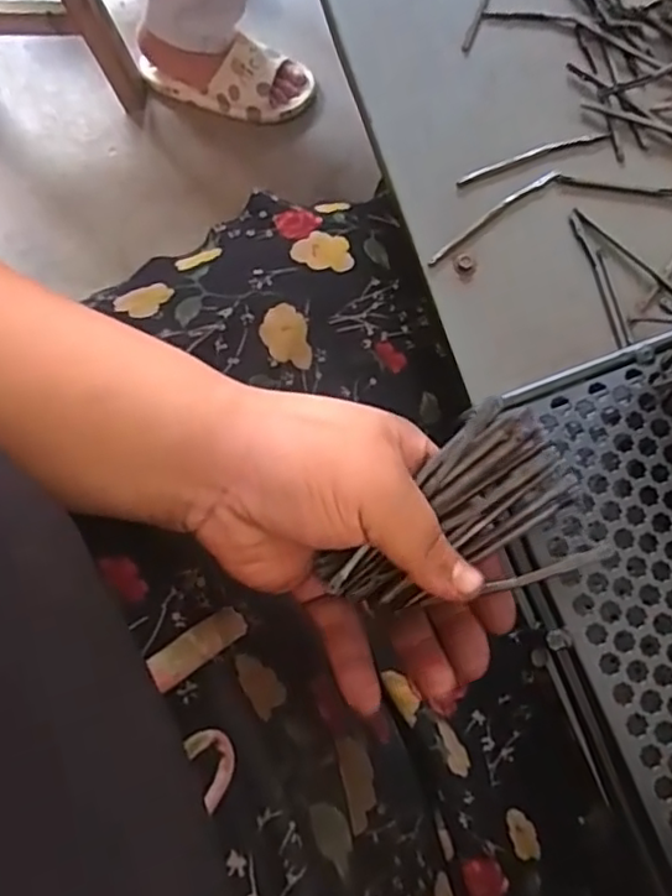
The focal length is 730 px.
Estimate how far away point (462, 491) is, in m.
0.27
